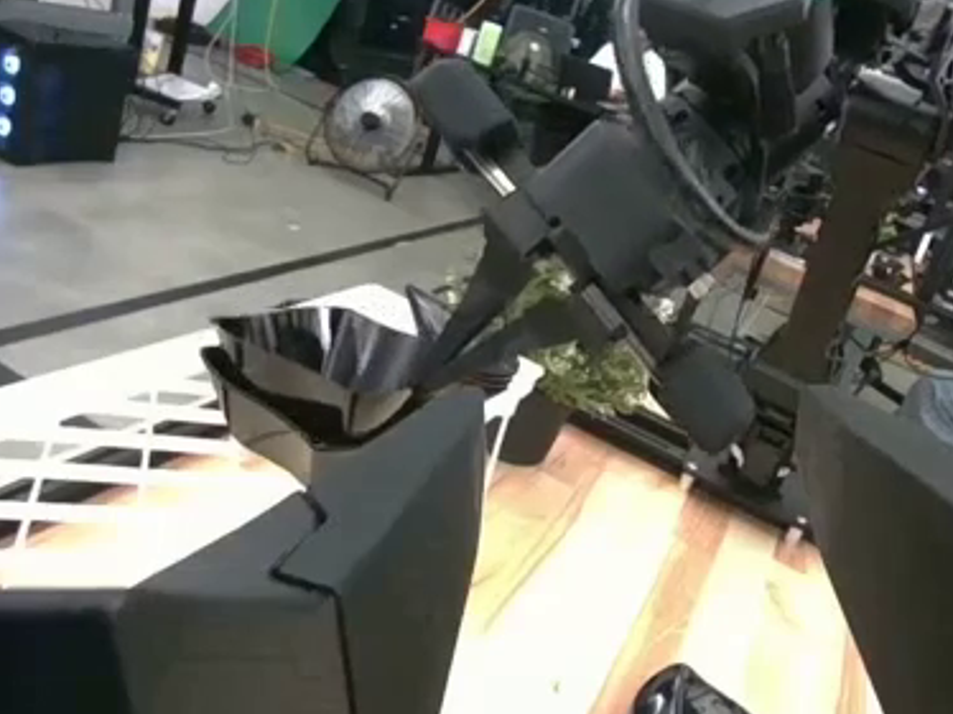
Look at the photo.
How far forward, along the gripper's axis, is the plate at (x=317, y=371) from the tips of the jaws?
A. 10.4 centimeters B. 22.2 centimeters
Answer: B.
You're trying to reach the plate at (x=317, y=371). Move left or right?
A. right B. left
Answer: B.
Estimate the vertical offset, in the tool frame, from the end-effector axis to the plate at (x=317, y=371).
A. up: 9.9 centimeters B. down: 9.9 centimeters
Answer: B.
